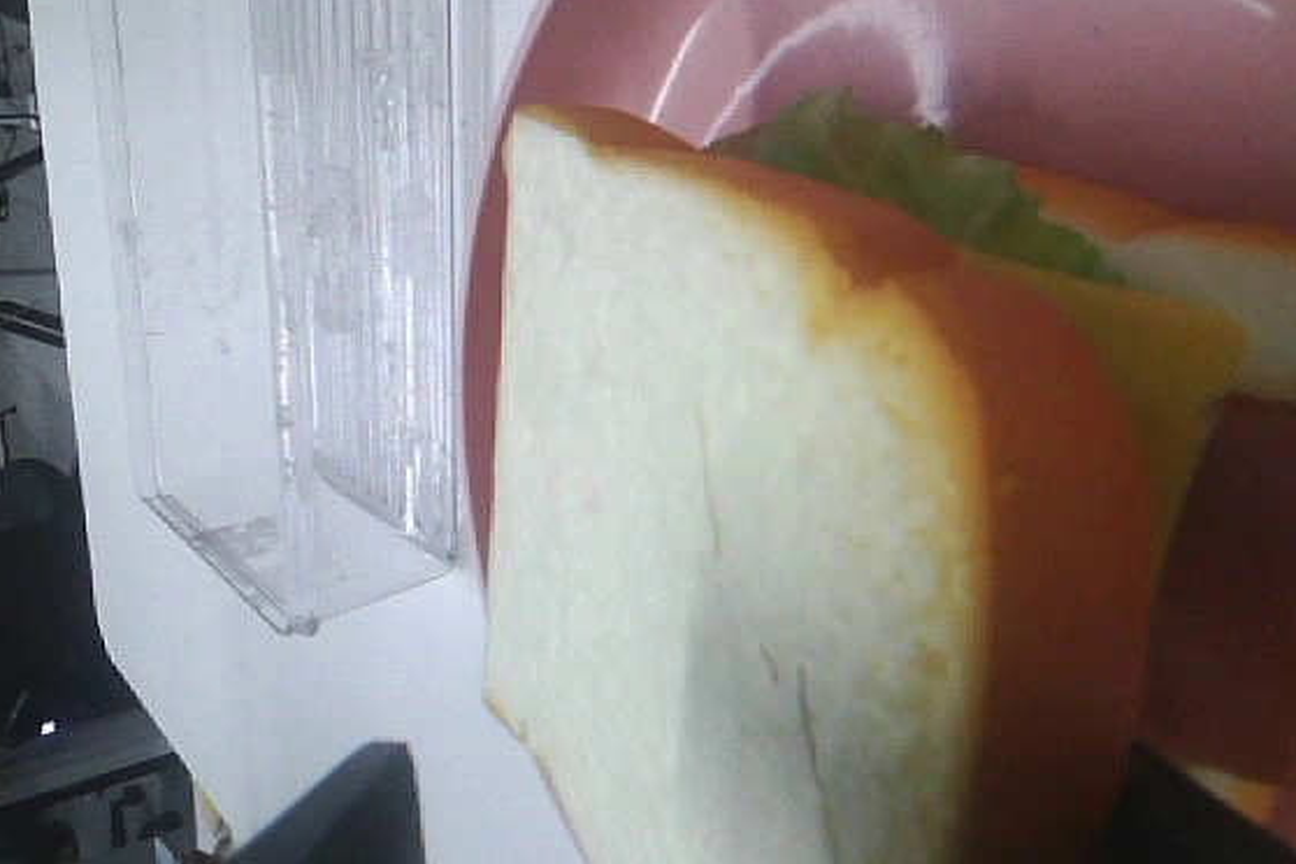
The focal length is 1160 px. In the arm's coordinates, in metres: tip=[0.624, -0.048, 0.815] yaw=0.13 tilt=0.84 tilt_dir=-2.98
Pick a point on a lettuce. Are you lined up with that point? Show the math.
Lettuce: at (969, 196)
Spot straight below the gripper: (718, 801)
Offset right in the image: about -0.017 m (as if seen from straight overhead; perspective puts the point's pixel right of the landing spot)
Offset up in the image: about 0.056 m
Image right, in the arm's axes = (cos(yaw), sin(yaw)) = (cos(0.13), sin(0.13)) = (0.992, 0.130)
Image up, in the arm's axes = (-sin(yaw), cos(yaw)) = (-0.130, 0.992)
Move = offset right * image right + offset up * image up = -0.017 * (0.992, 0.130) + 0.056 * (-0.130, 0.992) = (-0.024, 0.053) m
Target = tip + move = (0.624, -0.048) + (-0.024, 0.053) = (0.600, 0.005) m
Length of the move = sqrt((-0.024)^2 + 0.053^2) = 0.058 m
Lined up (within 0.02 m)? 0.058 >= 0.02, so no
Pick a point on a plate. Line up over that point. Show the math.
Plate: at (1264, 108)
Spot straight below the gripper: (718, 801)
Offset right in the image: about 0.010 m
Offset up in the image: about 0.066 m
Image right, in the arm's axes = (cos(yaw), sin(yaw)) = (cos(0.13), sin(0.13)) = (0.992, 0.130)
Image up, in the arm's axes = (-sin(yaw), cos(yaw)) = (-0.130, 0.992)
Move = offset right * image right + offset up * image up = 0.010 * (0.992, 0.130) + 0.066 * (-0.130, 0.992) = (0.001, 0.067) m
Target = tip + move = (0.624, -0.048) + (0.001, 0.067) = (0.625, 0.019) m
Length of the move = sqrt(0.001^2 + 0.067^2) = 0.067 m
Already lined up (within 0.02 m)? 0.067 >= 0.02, so no
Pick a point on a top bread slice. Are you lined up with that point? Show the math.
Top bread slice: at (821, 556)
Spot straight below the gripper: (718, 801)
Offset right in the image: about 0.011 m
Offset up in the image: about 0.032 m
Image right, in the arm's axes = (cos(yaw), sin(yaw)) = (cos(0.13), sin(0.13)) = (0.992, 0.130)
Image up, in the arm's axes = (-sin(yaw), cos(yaw)) = (-0.130, 0.992)
Move = offset right * image right + offset up * image up = 0.011 * (0.992, 0.130) + 0.032 * (-0.130, 0.992) = (0.007, 0.033) m
Target = tip + move = (0.624, -0.048) + (0.007, 0.033) = (0.631, -0.015) m
Length of the move = sqrt(0.007^2 + 0.033^2) = 0.034 m
Lined up (within 0.02 m)? 0.034 >= 0.02, so no
